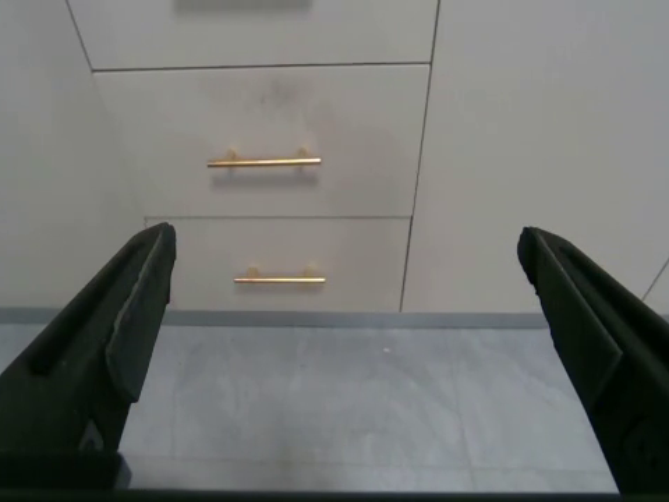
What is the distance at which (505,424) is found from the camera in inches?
29.72

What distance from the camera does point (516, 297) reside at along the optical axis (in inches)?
30.24

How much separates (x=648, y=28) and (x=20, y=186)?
80.9cm

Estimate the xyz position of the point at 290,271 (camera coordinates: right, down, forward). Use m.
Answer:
(-0.071, 0.032, 0.731)

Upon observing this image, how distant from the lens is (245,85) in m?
0.529

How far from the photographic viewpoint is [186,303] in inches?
31.41

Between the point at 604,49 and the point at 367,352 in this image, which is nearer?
the point at 604,49

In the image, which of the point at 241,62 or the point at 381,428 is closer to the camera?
the point at 241,62

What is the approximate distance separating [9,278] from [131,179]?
0.362 metres

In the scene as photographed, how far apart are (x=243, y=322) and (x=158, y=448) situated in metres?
0.270

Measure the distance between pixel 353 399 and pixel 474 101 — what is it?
0.515m

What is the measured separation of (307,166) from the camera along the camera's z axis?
0.599m

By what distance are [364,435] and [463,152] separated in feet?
1.528

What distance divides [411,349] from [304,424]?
24.5 cm

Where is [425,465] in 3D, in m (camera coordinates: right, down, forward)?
(0.139, 0.329, 0.706)

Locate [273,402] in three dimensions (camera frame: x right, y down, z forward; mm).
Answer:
(-106, 261, 786)

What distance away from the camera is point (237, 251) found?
70.7 centimetres

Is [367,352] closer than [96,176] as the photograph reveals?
No

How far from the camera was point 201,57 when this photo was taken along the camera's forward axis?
50.9 cm

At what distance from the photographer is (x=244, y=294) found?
77.3 cm

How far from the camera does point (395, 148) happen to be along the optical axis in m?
0.580
